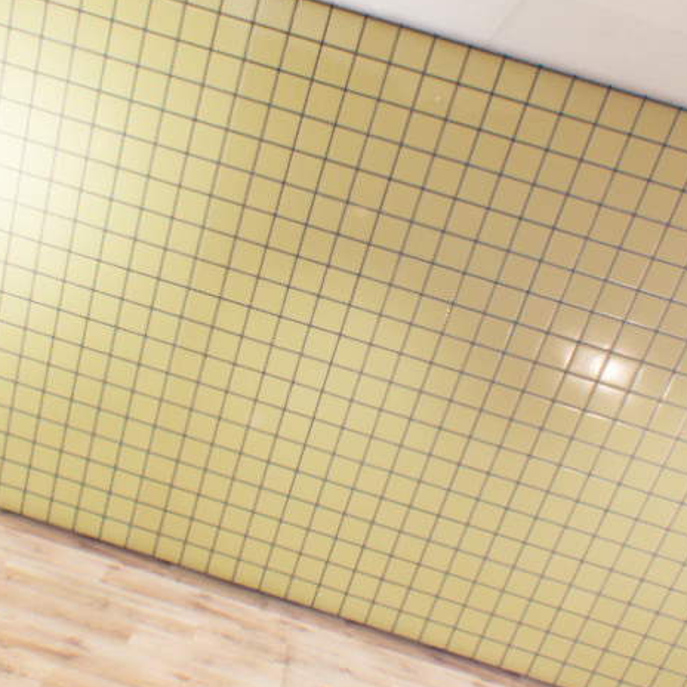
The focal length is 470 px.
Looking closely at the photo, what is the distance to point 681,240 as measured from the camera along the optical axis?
3.26 meters

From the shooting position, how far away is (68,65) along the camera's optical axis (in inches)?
117

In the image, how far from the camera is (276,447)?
376 centimetres

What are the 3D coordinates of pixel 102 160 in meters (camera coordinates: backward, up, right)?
(-3.16, 1.31, -1.71)

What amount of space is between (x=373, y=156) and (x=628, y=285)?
1.96 meters

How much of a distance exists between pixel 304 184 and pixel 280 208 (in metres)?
0.23

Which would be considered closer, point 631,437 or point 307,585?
point 631,437

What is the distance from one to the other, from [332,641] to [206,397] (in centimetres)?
215

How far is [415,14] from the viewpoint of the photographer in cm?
269

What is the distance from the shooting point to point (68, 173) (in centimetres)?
319

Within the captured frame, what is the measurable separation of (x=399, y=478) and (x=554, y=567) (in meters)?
1.42

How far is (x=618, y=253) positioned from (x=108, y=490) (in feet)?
13.9

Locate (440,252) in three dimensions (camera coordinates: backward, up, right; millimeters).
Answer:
(-3311, 652, 669)

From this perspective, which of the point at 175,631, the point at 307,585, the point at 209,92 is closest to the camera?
the point at 209,92

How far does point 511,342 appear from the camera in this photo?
349cm

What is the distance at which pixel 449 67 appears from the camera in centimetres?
297

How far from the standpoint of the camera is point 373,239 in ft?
10.8

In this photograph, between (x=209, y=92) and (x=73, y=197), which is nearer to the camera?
(x=209, y=92)

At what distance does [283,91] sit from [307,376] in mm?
2023

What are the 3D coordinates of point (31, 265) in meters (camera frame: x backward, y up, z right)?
(-3.38, 0.59, -2.35)

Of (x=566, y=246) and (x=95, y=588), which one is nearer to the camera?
(x=566, y=246)

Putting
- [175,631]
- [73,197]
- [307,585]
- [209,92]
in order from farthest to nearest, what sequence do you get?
[307,585], [175,631], [73,197], [209,92]

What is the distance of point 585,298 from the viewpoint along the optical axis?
3386mm
